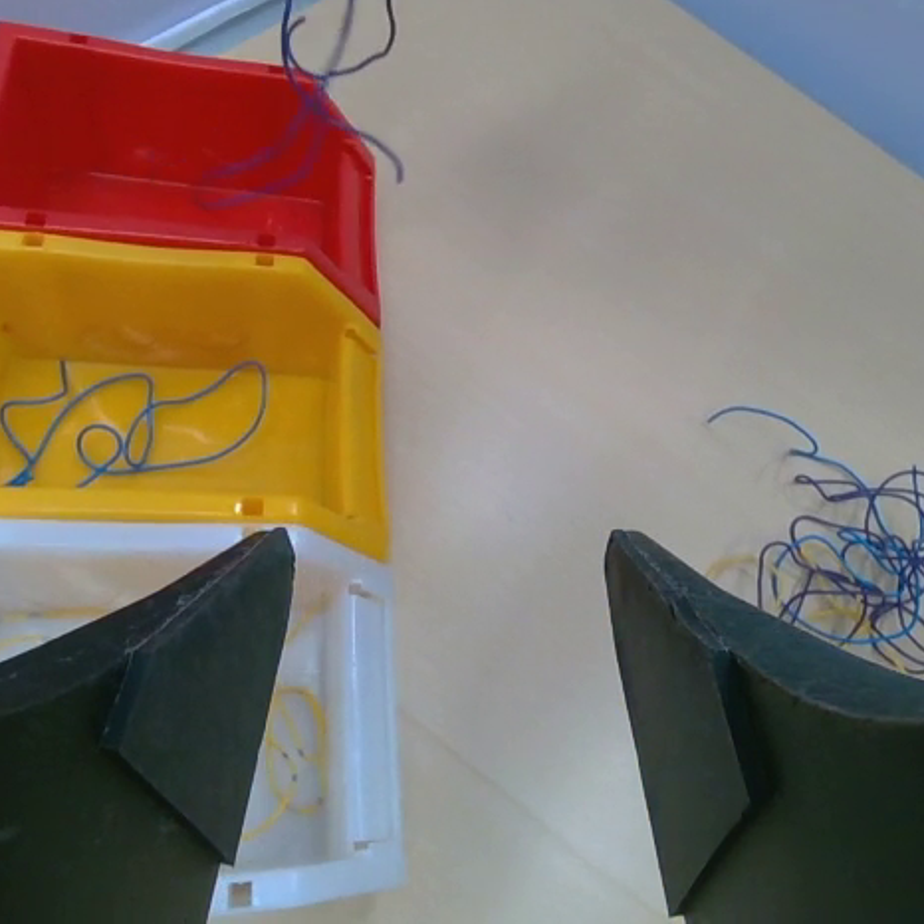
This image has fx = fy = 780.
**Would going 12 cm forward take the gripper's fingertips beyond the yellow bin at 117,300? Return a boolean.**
false

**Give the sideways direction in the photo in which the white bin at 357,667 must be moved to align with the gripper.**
right

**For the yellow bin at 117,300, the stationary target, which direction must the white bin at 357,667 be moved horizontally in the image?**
left

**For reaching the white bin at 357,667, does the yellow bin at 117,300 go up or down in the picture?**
down

